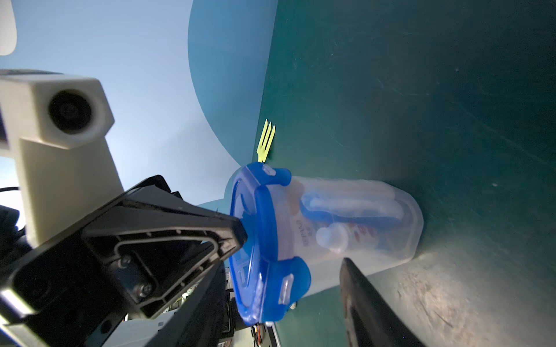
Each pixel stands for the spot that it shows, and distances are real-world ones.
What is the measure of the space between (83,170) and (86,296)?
0.207ft

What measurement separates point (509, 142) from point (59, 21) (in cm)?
70.1

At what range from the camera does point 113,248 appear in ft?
0.34

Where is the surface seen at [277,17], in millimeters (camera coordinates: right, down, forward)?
(-3, -334, 482)

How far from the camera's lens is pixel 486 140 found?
13.0 centimetres

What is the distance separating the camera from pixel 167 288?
0.11m

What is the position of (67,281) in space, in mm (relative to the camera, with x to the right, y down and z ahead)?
(-104, 55, 96)

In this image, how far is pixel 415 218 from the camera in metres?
0.16

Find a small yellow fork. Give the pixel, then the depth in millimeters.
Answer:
(266, 139), 497 millimeters

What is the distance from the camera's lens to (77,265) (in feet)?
0.33

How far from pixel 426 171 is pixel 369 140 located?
6.5cm

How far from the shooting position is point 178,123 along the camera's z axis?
547 millimetres

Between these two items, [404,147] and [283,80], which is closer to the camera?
[404,147]

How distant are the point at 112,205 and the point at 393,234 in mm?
192

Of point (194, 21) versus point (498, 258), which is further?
point (194, 21)

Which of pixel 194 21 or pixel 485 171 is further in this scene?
pixel 194 21

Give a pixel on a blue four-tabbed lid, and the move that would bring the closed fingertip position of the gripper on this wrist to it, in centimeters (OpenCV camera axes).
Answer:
(262, 240), offset (-0.9, -1.3, 0.6)

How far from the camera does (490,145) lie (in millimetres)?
128

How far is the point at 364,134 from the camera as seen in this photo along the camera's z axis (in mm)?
221

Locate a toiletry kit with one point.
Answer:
(345, 210)
